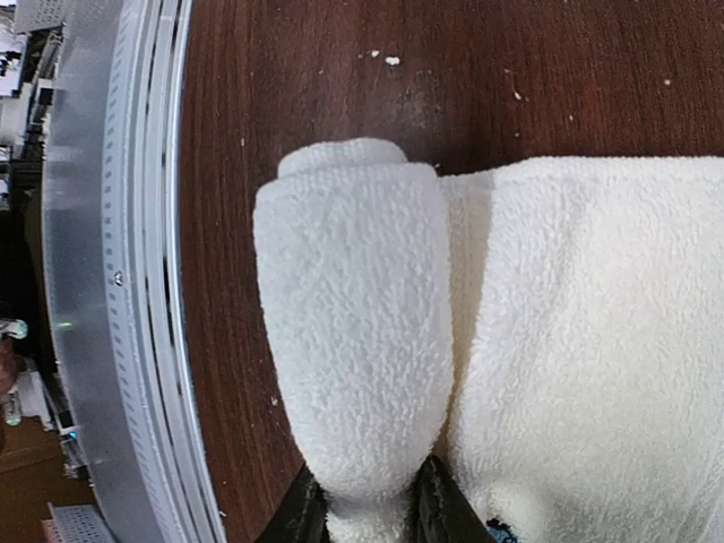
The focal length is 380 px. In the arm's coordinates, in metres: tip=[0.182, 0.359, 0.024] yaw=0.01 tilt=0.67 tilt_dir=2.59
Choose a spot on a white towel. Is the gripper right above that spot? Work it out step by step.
White towel: at (352, 328)
Spot straight below the gripper: (373, 474)
Gap right in the picture: about 0.008 m (measured parallel to the ground, though from here the point appears left of the landing spot)
Gap up in the picture: about 0.045 m
Picture right, in the arm's axes = (cos(yaw), sin(yaw)) = (cos(0.01), sin(0.01)) = (1.000, 0.010)
Picture up, in the arm's axes = (-sin(yaw), cos(yaw)) = (-0.010, 1.000)
Move = gap right * picture right + gap up * picture up = 0.008 * (1.000, 0.010) + 0.045 * (-0.010, 1.000) = (0.008, 0.045) m
New position = tip + move = (0.182, 0.359) + (0.008, 0.045) = (0.190, 0.404) m
Length of the move = sqrt(0.008^2 + 0.045^2) = 0.046 m
Lined up (within 0.02 m)? 0.046 >= 0.02, so no
